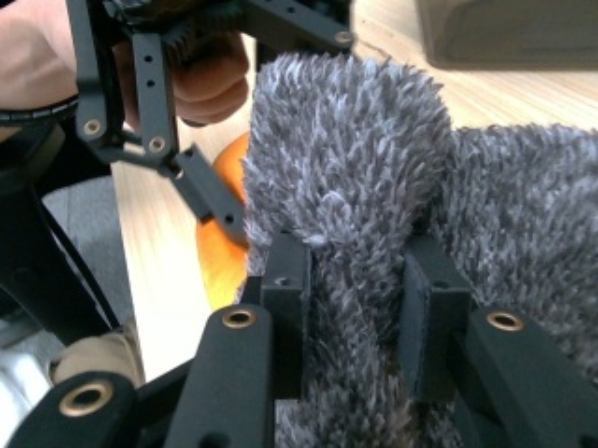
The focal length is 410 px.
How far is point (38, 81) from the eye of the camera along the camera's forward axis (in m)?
0.25

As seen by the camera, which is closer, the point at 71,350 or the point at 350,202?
the point at 350,202

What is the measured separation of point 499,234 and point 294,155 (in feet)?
0.16

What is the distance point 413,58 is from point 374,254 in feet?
1.01

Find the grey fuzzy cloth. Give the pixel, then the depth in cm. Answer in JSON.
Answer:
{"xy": [475, 213], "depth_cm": 8.9}

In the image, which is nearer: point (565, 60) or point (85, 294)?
point (565, 60)

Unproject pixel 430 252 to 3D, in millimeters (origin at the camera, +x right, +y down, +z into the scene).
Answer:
(27, 6, 82)

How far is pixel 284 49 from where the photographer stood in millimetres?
166

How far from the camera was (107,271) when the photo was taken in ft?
4.15

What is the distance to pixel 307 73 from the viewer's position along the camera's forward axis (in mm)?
86

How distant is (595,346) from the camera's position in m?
0.09

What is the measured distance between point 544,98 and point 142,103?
25.4 cm

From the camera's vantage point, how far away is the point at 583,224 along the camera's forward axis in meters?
0.08

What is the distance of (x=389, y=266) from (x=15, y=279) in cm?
44.9

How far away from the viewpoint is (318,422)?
3.25 inches

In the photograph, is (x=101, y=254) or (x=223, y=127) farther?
(x=101, y=254)

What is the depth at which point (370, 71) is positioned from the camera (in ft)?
0.26

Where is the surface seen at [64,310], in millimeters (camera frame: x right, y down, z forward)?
(-264, 98, 461)
